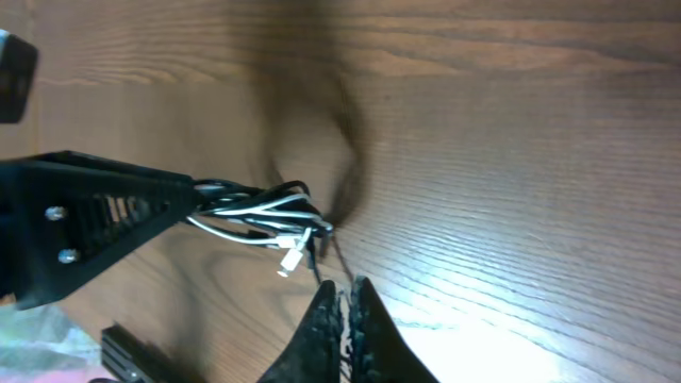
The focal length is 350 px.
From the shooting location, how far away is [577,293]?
206 millimetres

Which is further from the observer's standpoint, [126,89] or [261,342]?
[126,89]

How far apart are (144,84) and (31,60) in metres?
0.313

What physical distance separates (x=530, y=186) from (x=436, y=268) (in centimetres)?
8.6

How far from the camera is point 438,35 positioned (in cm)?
24.3

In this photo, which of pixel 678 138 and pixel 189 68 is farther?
pixel 189 68

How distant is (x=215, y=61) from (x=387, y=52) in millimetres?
210

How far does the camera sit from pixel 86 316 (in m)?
0.622

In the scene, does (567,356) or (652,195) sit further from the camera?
(567,356)

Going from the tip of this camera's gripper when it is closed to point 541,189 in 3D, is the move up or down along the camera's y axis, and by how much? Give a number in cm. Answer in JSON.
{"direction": "up", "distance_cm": 3.5}

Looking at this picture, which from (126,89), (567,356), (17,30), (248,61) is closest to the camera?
(567,356)

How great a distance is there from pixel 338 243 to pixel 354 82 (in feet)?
0.446

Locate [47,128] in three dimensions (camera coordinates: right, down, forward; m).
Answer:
(-0.570, -0.122, 0.671)

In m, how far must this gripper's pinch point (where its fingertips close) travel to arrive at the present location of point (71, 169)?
0.141

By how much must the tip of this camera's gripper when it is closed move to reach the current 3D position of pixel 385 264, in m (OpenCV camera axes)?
(0.039, 0.025, 0.182)

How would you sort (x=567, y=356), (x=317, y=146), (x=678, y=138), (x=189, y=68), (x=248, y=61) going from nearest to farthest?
(x=678, y=138) < (x=567, y=356) < (x=317, y=146) < (x=248, y=61) < (x=189, y=68)

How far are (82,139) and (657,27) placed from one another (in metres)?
0.726

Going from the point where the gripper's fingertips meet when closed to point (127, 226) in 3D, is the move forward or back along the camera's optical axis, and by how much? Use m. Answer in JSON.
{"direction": "forward", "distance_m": 0.080}

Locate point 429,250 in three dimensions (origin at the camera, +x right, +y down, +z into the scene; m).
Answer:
(0.068, 0.045, 0.256)

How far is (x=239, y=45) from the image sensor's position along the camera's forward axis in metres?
0.356

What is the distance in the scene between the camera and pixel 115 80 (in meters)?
0.509

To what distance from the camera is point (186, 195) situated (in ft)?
0.644

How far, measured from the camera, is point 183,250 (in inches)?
17.09

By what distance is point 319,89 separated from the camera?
11.93 inches

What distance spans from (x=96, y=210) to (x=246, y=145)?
0.204 meters

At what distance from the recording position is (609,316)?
198 mm

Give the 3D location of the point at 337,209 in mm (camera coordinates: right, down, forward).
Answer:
(0, 16, 299)
